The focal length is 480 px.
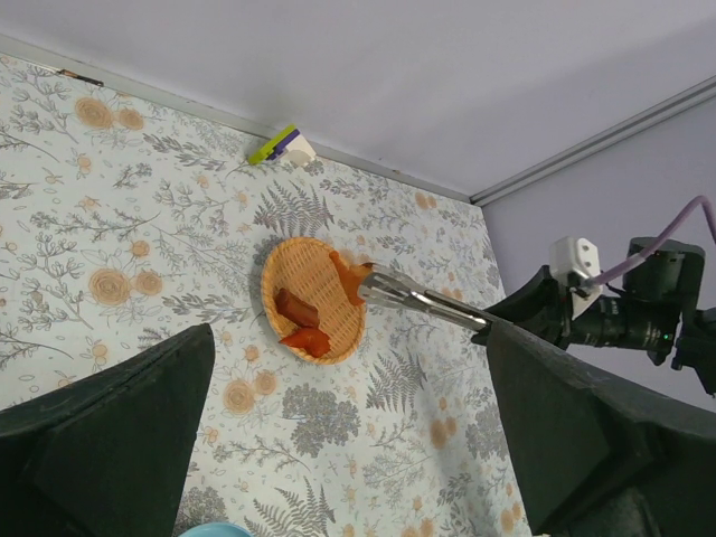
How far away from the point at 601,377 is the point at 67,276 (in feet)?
1.602

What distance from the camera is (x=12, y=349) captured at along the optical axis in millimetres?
409

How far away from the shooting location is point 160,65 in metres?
0.582

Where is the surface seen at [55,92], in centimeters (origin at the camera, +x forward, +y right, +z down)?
(51.2, -32.4, -18.8)

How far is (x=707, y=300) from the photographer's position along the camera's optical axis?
2.803 feet

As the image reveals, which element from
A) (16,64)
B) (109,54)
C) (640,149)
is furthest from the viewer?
(640,149)

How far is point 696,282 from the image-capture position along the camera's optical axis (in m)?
0.472

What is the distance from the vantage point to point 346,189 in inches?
32.04

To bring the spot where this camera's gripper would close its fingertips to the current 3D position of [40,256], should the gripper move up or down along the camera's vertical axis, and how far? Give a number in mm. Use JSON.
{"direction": "up", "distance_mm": 31}

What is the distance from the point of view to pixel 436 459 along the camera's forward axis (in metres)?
0.748

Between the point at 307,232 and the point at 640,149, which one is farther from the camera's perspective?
the point at 640,149

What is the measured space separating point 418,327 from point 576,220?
0.463m

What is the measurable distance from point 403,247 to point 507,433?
0.750 m

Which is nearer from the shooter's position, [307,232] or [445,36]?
[445,36]

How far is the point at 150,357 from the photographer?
0.109m

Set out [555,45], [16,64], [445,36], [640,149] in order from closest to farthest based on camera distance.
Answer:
[16,64]
[445,36]
[555,45]
[640,149]

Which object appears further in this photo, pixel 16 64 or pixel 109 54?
pixel 109 54

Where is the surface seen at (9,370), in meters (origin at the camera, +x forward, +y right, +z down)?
(0.402, -0.294, 0.086)

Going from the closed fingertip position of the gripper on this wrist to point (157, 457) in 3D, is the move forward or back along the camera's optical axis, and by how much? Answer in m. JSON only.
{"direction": "back", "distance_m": 0.044}

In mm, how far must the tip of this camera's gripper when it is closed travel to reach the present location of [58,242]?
429

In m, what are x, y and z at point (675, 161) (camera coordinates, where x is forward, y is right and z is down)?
(0.908, 0.605, -0.204)

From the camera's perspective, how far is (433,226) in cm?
98.0

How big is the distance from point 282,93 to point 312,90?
0.043 meters

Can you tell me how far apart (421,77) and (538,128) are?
32.6 centimetres

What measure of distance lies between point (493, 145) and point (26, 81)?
76.4cm

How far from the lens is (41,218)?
0.460m

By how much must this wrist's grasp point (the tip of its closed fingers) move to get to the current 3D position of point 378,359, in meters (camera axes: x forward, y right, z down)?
(0.581, 0.033, 0.118)
